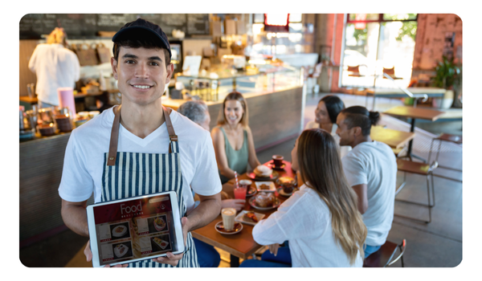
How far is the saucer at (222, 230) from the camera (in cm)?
212.9
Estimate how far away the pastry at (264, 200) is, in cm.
243.8
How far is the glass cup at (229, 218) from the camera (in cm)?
210.4
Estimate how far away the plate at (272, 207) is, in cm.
245.7
